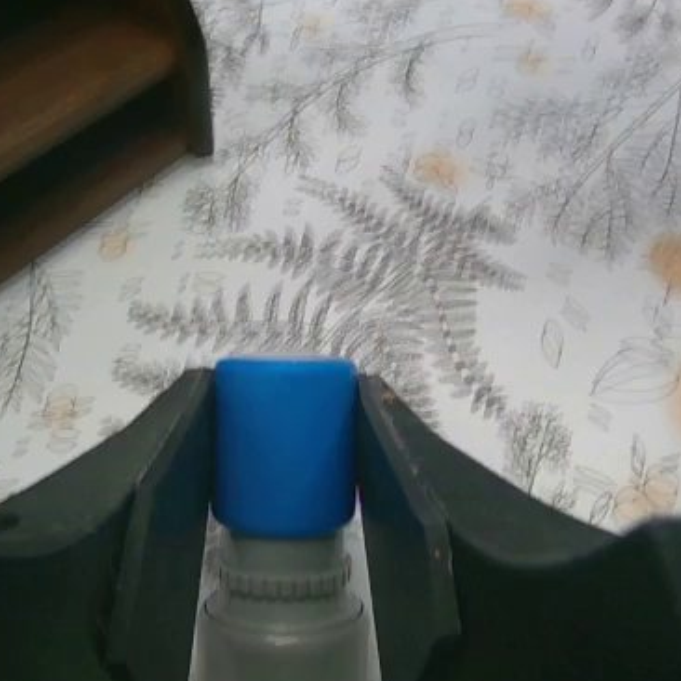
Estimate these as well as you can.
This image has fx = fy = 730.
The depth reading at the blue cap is 0.12 m.
